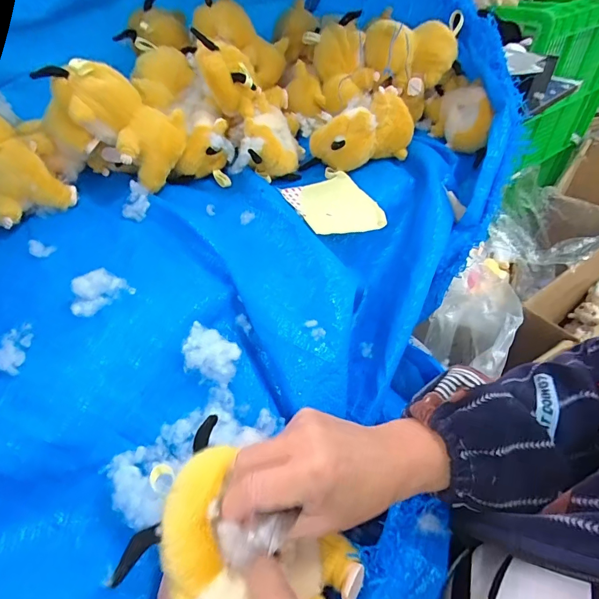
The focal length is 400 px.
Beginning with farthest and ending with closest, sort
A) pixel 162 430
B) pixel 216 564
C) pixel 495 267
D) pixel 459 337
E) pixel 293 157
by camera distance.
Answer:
pixel 495 267 > pixel 459 337 > pixel 293 157 > pixel 162 430 > pixel 216 564

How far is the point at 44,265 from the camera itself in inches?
16.09

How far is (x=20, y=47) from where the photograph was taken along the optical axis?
497mm

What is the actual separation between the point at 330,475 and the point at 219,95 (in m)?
0.471

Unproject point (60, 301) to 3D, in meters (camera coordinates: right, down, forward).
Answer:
(-0.220, 0.002, 0.366)

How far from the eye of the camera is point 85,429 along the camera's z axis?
0.303 meters

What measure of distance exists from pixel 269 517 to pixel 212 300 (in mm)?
209

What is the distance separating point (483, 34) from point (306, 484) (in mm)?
614

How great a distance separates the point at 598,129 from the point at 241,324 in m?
1.661

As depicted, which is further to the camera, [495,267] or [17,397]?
[495,267]

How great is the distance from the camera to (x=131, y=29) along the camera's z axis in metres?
0.581

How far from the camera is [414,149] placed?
0.566 metres

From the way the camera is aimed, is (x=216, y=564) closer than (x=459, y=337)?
Yes

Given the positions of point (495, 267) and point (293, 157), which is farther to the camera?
point (495, 267)

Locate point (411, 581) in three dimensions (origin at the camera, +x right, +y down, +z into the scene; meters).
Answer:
(0.080, 0.203, 0.285)

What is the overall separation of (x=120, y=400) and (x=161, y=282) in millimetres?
121

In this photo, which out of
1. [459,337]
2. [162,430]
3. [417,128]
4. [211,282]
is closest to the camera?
[162,430]

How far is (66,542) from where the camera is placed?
11.27 inches

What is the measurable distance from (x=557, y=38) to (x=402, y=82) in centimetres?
64.9

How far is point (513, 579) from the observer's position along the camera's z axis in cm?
22.3

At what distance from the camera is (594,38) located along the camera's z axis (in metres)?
1.039

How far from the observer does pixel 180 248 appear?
42.9 cm

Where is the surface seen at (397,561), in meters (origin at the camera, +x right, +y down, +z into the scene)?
(0.072, 0.192, 0.291)
